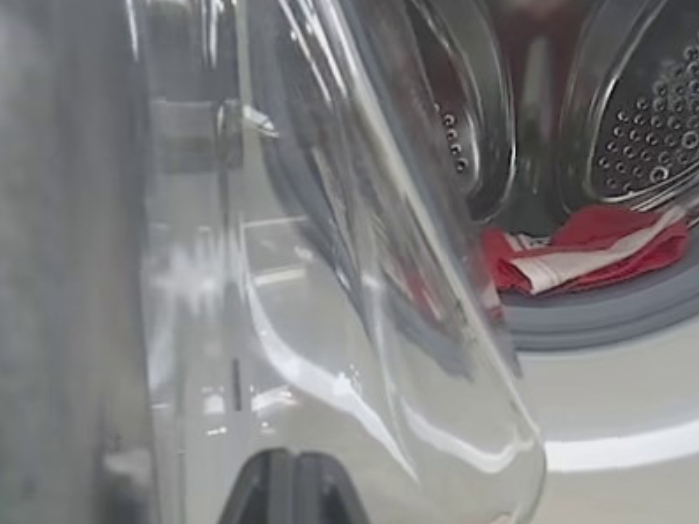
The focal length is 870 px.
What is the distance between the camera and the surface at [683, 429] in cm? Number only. 49.2
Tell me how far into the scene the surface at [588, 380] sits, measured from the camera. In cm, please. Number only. 49.5
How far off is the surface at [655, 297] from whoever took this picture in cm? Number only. 46.7
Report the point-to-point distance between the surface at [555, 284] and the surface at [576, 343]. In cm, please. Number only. 3.6
